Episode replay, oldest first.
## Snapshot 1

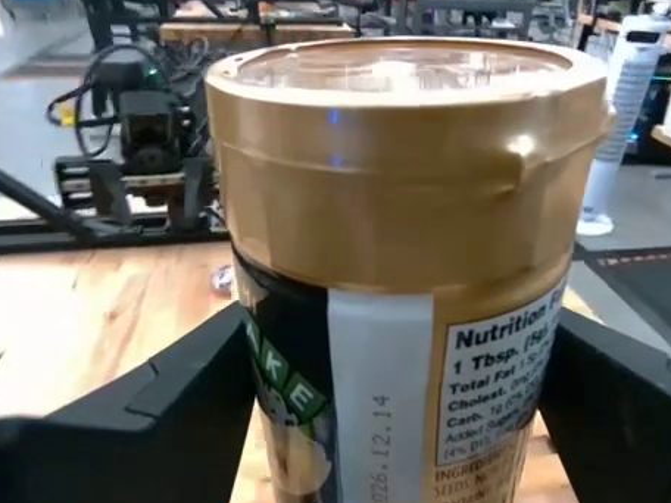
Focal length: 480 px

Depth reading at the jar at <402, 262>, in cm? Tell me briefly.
Somewhere near 6.0 cm.
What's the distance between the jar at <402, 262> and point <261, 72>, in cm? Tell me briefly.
4.8 cm or so.
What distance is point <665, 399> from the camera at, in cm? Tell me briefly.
The depth is 6.3 cm.
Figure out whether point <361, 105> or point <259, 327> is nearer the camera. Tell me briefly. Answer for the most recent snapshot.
Closer: point <361, 105>
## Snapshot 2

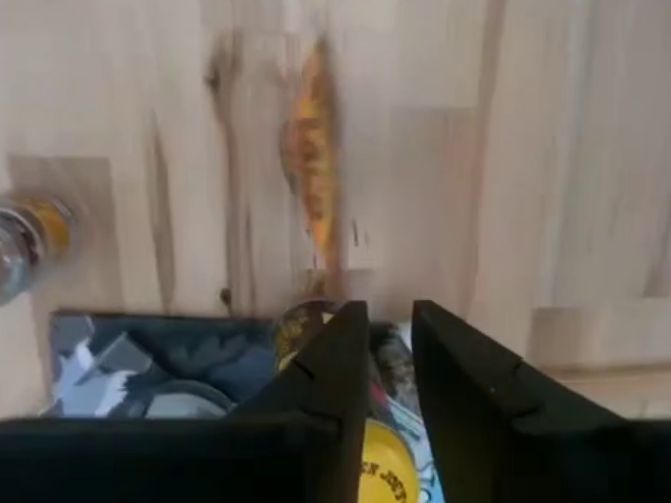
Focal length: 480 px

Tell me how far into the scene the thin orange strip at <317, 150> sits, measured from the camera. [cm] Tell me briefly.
The thin orange strip at <317, 150> sits about 23.1 cm away.
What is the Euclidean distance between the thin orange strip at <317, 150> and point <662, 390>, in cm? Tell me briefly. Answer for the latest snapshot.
The distance is about 25.7 cm.
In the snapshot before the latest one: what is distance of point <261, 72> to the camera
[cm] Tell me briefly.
8.6 cm, roughly.
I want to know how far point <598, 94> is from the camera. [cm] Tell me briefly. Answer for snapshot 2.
Somewhere near 24.0 cm.
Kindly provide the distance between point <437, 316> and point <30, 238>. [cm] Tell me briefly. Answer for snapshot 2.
Roughly 17.1 cm in a straight line.
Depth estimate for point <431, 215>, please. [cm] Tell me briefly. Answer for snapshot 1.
Estimated at 5.7 cm.
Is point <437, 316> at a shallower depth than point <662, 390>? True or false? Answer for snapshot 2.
True
